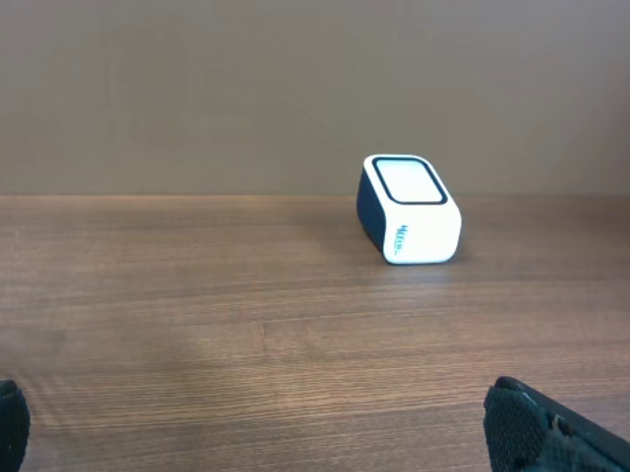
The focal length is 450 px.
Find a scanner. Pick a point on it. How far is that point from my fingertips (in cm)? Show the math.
Where the fingertips would meet: pixel (254, 404), depth ≈ 9.5 cm
Scanner: pixel (410, 207), depth ≈ 47.5 cm
Ahead = object depth - fingertip depth = 47.5 - 9.5 = 38.0 cm
Right of the fingertips ≈ 16.3 cm
Down from the fingertips ≈ -7.6 cm
Distance = √(ahead² + right² + down²) = √(38.0² + 16.3² + (-7.6)²) = 42.0 cm
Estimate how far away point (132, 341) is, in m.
0.358
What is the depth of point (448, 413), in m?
0.316
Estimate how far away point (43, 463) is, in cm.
26.3
